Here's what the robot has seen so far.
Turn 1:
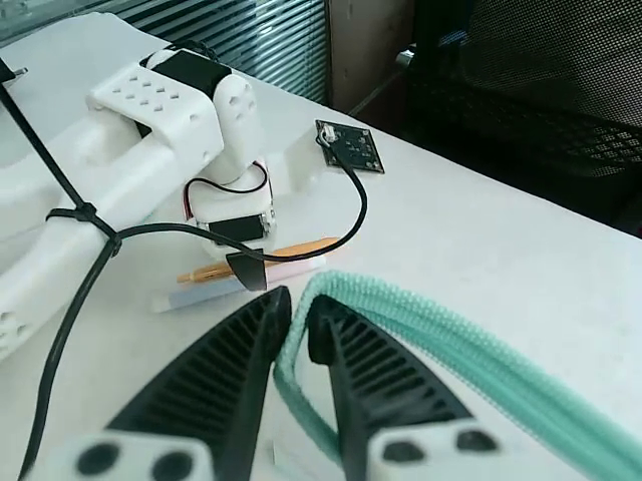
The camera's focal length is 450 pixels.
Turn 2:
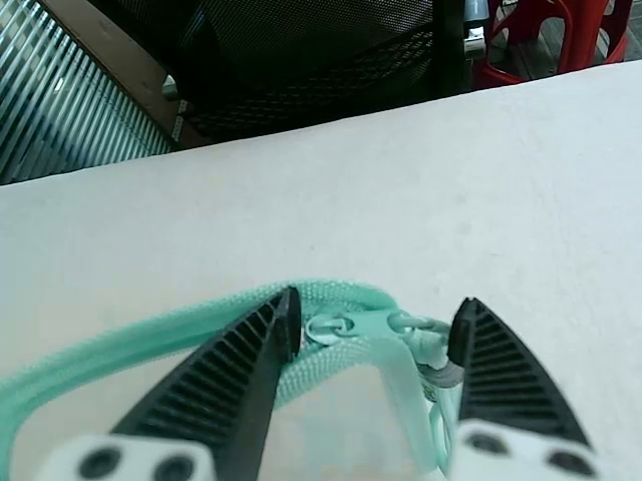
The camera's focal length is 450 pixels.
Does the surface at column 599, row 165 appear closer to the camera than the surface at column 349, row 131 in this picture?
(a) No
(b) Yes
(b)
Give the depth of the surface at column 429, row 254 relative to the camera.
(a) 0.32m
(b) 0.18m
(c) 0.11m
(a)
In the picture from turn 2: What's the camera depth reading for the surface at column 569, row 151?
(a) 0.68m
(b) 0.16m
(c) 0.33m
(c)
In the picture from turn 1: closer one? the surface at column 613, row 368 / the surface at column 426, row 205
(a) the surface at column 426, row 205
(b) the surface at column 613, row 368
(b)
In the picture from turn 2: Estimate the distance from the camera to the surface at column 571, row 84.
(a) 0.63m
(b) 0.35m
(b)
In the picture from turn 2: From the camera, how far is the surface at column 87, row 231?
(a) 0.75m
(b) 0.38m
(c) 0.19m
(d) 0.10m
(b)
